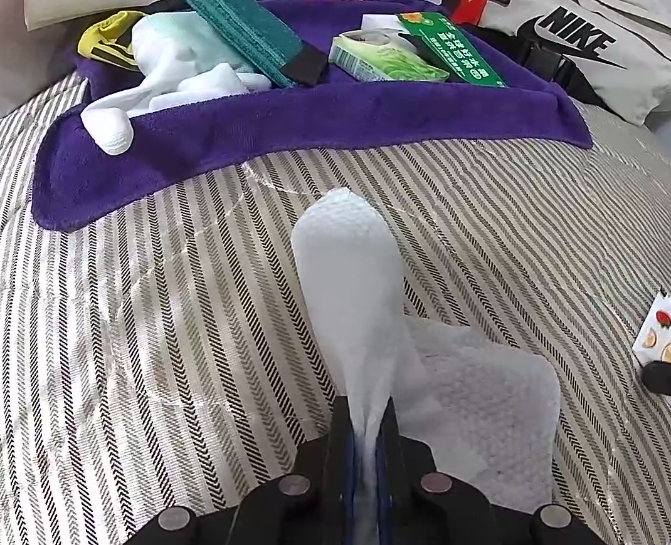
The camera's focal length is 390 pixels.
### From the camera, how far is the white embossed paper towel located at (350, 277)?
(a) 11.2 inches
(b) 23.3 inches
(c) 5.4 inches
c

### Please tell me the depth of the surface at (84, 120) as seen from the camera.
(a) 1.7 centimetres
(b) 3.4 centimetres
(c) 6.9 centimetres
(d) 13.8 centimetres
d

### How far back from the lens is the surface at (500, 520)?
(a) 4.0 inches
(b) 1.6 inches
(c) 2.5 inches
c

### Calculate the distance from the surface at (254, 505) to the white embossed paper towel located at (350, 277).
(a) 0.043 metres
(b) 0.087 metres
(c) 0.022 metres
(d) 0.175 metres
b

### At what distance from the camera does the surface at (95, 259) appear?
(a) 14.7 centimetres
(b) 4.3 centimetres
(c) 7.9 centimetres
a

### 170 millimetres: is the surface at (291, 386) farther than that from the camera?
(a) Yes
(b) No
b

